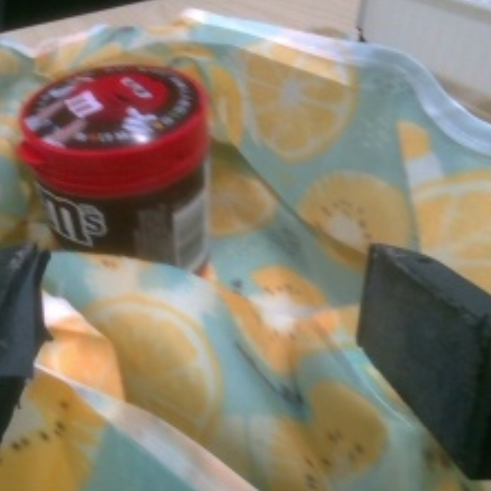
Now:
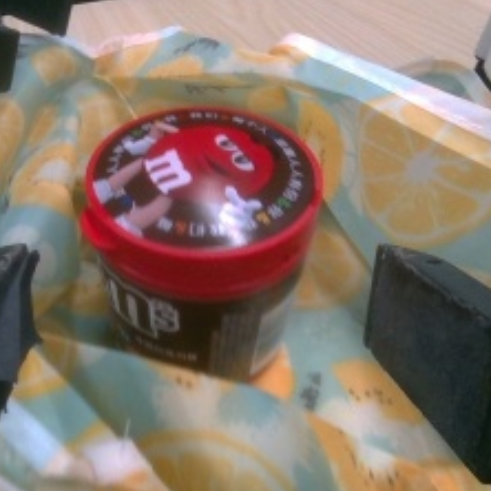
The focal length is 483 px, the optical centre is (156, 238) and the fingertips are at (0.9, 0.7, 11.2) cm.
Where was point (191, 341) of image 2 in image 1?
[119, 243]
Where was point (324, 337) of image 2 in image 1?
[243, 254]
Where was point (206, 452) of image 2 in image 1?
[129, 309]
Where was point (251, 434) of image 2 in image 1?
[166, 295]
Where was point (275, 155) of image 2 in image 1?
[168, 87]
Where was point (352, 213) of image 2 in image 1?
[253, 147]
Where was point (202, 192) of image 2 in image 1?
[110, 113]
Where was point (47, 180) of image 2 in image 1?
out of view
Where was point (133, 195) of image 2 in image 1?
[57, 122]
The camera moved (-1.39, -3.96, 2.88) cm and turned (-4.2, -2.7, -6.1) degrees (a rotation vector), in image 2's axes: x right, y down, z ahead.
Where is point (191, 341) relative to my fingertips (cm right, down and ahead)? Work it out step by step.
Match in image 1: (119, 243)
Lens distortion: small
Corrected for the turn = (119, 243) rotated by (4.2, 2.7, 6.1) degrees = (143, 205)
Shift in y = 205 - 341 = -136 px
Pixels from centre = 205 - 238 = -33 px
Depth = (focal length * move down - pixels from centre * move ahead) / shift = (483 * (-3.96) - (-33) * 2.88) / (-136) = (-1912.68 - (-95.04)) / (-136) = -1817.64 / (-136) = 13.4 cm
Right of the camera = (x - centre x) * depth / focal length = (191 - 156) * 13.4 / 483 = 1.0 cm
Down from the camera = (y - centre y) * depth / focal length = (341 - 238) * 13.4 / 483 = 2.9 cm
Offset = (right, down, depth) - fingertips = (1.0, 2.9, 13.4) - (0.9, 0.7, 11.2) = (0.1, 2.2, 2.2) cm
Would closing now pinch that exact spot? no
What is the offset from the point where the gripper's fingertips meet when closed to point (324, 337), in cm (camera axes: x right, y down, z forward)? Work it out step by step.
Match in image 1: (243, 254)
Lens distortion: small
Corrected for the turn = (243, 254) rotated by (4.2, 2.7, 6.1) degrees = (266, 229)
Shift in y = 229 - 337 = -108 px
Pixels from centre = 229 - 238 = -9 px
Depth = (focal length * move down - pixels from centre * move ahead) / shift = (483 * (-3.96) - (-9) * 2.88) / (-108) = (-1912.68 - (-25.92)) / (-108) = -1886.76 / (-108) = 17.5 cm
Right of the camera = (x - centre x) * depth / focal length = (324 - 156) * 17.5 / 483 = 6.1 cm
Down from the camera = (y - centre y) * depth / focal length = (337 - 238) * 17.5 / 483 = 3.6 cm
Offset = (right, down, depth) - fingertips = (6.1, 3.6, 17.5) - (0.9, 0.7, 11.2) = (5.2, 2.9, 6.3) cm
Would closing now pinch that exact spot? no
